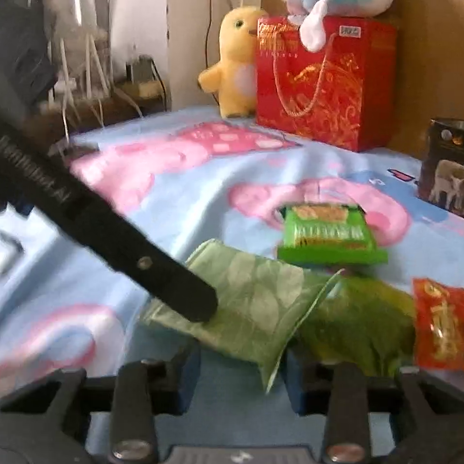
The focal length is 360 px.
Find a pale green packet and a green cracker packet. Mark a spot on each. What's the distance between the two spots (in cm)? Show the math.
Pale green packet: pixel (266, 298), depth: about 14.6 cm
Green cracker packet: pixel (333, 234), depth: about 23.3 cm
Gap in the image plane: about 6.1 cm
Depth gap = 23.3 - 14.6 = 8.7 cm
Distance = sqrt(gap in the image plane^2 + depth gap^2) = sqrt(6.1^2 + 8.7^2) = 10.6 cm
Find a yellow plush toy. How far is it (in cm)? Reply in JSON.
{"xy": [230, 78], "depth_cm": 59.3}
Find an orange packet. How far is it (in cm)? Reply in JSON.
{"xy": [462, 329], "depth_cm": 16.0}
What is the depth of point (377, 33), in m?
0.392
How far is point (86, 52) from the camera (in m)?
0.686
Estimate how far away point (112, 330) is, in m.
0.190
